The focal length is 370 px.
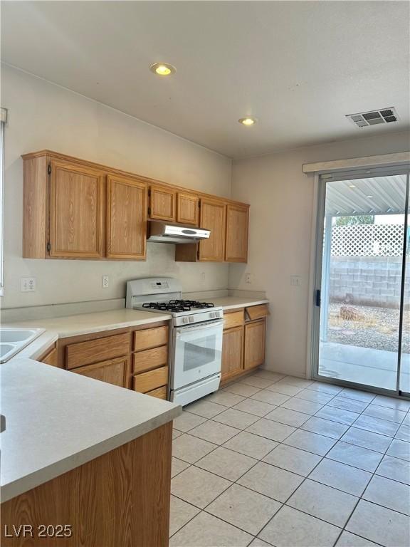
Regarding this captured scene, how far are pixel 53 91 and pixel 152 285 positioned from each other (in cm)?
192

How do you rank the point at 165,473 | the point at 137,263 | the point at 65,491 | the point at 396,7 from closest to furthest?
1. the point at 65,491
2. the point at 165,473
3. the point at 396,7
4. the point at 137,263

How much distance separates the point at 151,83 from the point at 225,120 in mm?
971

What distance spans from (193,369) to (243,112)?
243 centimetres

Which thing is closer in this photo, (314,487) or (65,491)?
(65,491)

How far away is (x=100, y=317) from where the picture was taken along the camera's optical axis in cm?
304

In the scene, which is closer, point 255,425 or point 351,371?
point 255,425

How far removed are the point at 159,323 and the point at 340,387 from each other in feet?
7.86

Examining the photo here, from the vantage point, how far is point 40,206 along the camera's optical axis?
265 cm

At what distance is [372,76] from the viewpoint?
2.68 m

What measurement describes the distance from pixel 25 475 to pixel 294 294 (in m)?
4.05

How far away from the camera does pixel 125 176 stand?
10.4 ft

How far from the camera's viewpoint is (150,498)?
118 cm

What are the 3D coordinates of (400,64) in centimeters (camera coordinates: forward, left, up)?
(250, -132, 141)

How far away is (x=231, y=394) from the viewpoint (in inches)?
154

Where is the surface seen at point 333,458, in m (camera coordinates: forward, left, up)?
(2.67, -0.93, -1.33)

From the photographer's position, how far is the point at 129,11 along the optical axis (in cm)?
204

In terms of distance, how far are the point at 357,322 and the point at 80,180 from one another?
327 cm

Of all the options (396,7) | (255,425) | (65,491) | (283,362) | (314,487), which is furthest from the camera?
(283,362)

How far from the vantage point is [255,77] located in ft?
9.00

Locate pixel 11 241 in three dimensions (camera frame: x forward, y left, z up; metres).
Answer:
(2.72, 1.42, 0.24)

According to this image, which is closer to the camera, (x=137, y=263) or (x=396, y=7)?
(x=396, y=7)

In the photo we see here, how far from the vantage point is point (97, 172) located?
295 cm
